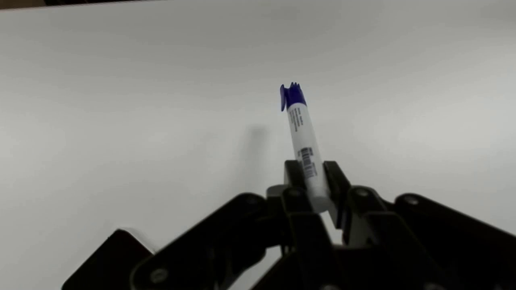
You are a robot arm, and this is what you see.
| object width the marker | 14 mm |
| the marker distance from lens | 166 mm |
